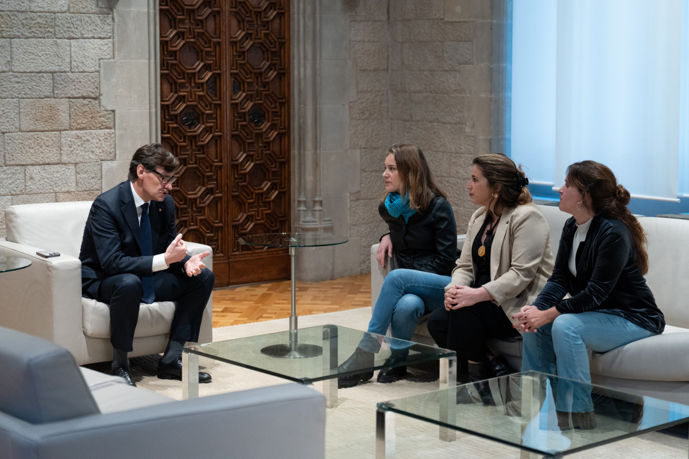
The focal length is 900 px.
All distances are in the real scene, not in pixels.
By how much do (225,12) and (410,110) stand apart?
1654 mm

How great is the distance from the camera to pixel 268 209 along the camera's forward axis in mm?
7016

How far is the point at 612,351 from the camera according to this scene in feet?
11.7

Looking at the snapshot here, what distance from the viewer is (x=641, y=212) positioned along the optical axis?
5.76 metres

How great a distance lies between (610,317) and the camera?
3557mm

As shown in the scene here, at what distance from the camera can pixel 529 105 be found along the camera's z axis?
6.45 metres

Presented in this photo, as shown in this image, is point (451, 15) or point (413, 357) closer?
point (413, 357)

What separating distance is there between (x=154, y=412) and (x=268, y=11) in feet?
17.0

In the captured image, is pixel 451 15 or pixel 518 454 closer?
pixel 518 454

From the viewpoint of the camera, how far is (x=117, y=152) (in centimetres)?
602

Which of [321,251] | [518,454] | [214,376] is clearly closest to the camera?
[518,454]

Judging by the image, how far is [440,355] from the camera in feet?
11.3

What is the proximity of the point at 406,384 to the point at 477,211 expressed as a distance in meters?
0.89

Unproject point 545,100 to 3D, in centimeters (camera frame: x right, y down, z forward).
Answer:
(141, -90, 633)

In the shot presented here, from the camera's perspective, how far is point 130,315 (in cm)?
416

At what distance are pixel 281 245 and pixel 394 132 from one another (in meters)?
3.12

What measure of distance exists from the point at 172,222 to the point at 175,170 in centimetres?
32

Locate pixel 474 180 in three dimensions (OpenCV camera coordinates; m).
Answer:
(0.59, -0.22, 4.12)

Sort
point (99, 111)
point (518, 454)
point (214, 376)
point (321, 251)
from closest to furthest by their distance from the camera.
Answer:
point (518, 454) < point (214, 376) < point (99, 111) < point (321, 251)

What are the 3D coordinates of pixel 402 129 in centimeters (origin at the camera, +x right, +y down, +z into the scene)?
(47, -81, 732)

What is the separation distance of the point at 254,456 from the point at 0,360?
641 mm

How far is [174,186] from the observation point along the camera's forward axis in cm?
654

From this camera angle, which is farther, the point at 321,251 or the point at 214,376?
the point at 321,251
